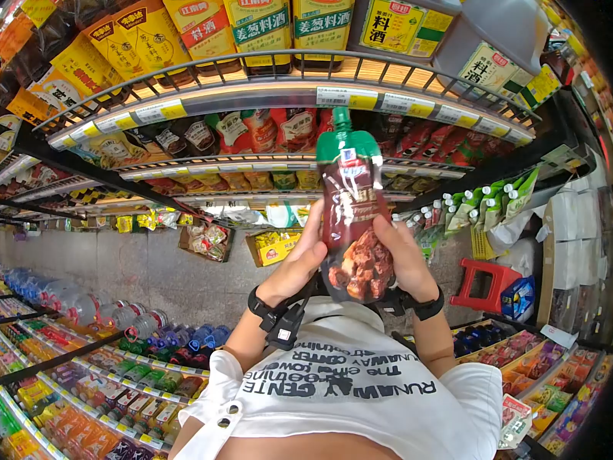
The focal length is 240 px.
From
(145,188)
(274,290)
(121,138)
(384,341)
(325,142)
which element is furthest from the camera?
(145,188)

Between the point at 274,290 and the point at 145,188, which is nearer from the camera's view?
the point at 274,290

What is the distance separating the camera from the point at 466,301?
123.9cm

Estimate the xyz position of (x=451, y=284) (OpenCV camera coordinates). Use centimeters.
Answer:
(99.7, 36.8, 135.1)

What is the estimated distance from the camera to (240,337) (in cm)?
32.6

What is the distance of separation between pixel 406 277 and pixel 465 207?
417 millimetres

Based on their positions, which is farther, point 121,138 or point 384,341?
point 121,138

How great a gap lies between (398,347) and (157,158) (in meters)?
0.665

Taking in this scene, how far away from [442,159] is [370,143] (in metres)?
0.366

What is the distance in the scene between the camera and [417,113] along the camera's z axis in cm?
27.6

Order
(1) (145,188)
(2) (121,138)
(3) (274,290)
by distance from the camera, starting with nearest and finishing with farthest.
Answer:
(3) (274,290), (2) (121,138), (1) (145,188)

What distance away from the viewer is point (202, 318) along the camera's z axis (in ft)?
4.410

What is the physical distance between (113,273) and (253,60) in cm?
178.7

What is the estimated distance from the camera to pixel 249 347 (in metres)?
0.325

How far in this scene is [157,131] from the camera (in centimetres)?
36.3

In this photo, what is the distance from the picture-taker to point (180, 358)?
3.179 feet

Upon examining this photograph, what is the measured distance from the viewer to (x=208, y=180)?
728 mm

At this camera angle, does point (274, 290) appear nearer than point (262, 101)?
Yes

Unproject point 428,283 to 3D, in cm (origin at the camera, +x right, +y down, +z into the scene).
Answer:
(14.8, 6.3, 24.9)

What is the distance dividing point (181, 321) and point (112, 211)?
2.773ft

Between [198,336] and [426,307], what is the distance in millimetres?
1286

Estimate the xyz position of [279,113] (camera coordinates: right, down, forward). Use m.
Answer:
(-0.042, -0.199, 0.366)

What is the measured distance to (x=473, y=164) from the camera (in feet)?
1.588
